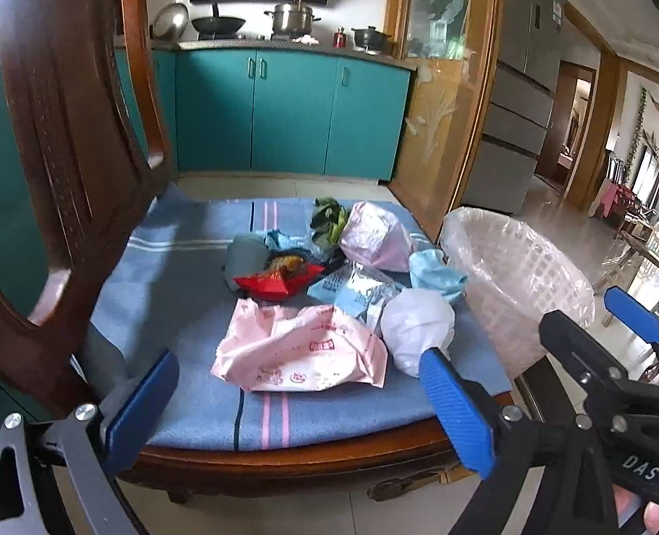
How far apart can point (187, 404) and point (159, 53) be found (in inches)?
53.82

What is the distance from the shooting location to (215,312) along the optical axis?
286 millimetres

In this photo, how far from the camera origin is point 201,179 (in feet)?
4.940

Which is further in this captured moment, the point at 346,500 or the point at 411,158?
the point at 411,158

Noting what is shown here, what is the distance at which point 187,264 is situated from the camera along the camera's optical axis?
337mm

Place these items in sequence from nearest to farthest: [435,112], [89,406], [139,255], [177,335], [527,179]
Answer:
[89,406] < [177,335] < [139,255] < [435,112] < [527,179]

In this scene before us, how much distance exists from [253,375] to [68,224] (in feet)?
0.629

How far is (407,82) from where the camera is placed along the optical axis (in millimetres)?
1404

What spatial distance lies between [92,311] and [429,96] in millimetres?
1600

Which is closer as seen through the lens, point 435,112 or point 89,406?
point 89,406

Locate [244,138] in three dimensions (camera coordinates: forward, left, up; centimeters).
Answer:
(145.8, 44.7, 70.6)

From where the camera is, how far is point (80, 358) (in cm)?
16.3

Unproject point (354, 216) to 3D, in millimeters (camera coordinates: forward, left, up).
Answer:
(318, -28, 54)

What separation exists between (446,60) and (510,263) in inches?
45.68

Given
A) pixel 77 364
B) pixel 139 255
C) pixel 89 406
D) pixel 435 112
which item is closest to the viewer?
pixel 89 406

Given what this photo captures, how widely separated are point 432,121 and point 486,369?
136.6 cm

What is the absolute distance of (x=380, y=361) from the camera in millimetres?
226

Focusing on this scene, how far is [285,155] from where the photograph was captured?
157.0 centimetres

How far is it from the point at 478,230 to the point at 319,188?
121.9cm

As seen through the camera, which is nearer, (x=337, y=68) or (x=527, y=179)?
(x=337, y=68)

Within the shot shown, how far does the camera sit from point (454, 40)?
1024 mm

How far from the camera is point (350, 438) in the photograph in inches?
8.08

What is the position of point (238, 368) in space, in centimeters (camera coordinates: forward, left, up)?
(20.0, 6.5, -7.4)
